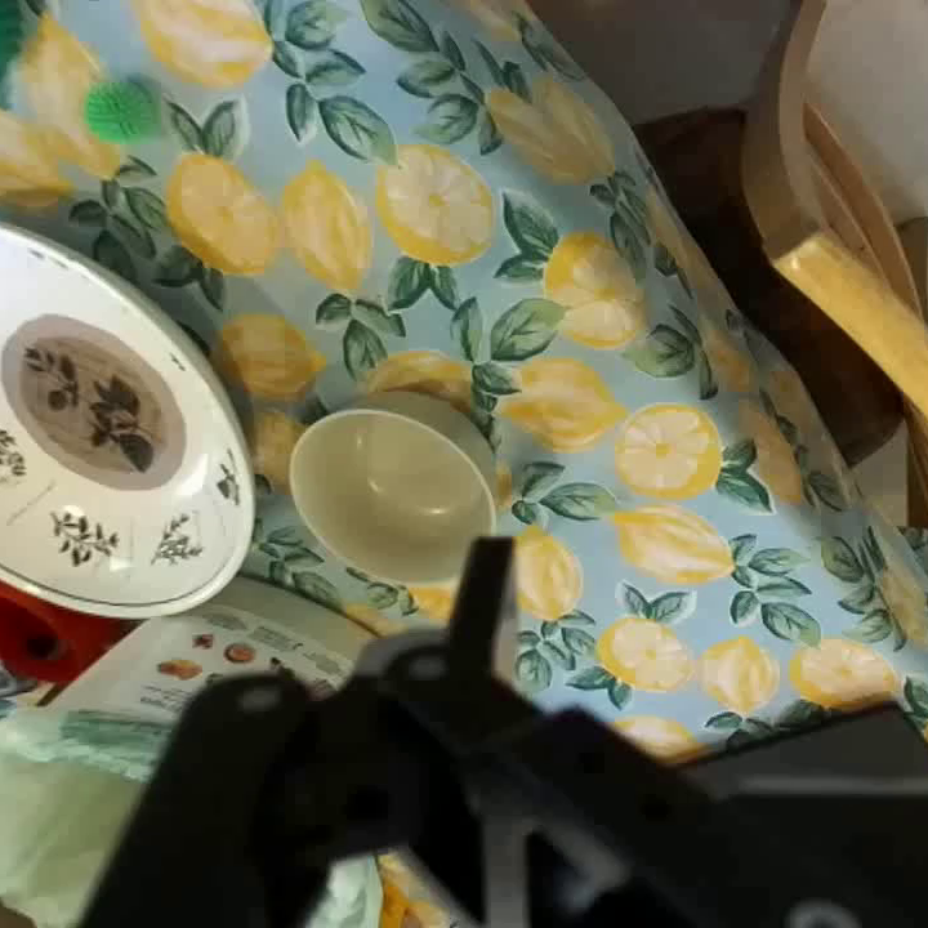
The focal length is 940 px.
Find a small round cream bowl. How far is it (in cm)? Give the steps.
Pixel: (395, 490)
Edges: (291, 487), (491, 487)
Size in pixels = 491 - 291 = 200 px
Real size ≈ 13.9 cm
Depth = focal length × real size / size in pixels = 940 × 13.9 / 200 = 65.3 cm
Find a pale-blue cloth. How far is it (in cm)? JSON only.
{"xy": [659, 453], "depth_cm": 65.4}
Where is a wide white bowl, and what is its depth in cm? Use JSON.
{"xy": [34, 413], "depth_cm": 76.2}
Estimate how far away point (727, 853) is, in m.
0.078
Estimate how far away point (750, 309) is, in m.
0.906
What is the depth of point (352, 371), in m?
0.672
